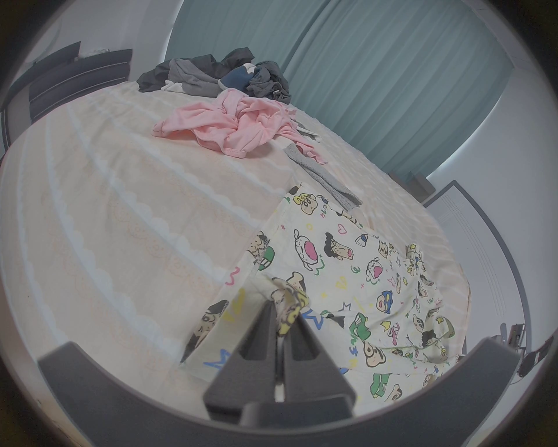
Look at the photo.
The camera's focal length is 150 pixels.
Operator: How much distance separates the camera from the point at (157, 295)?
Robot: Depth: 0.10 meters.
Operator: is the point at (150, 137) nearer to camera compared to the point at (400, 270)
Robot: Yes.
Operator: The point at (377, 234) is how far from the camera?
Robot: The depth is 0.30 meters.
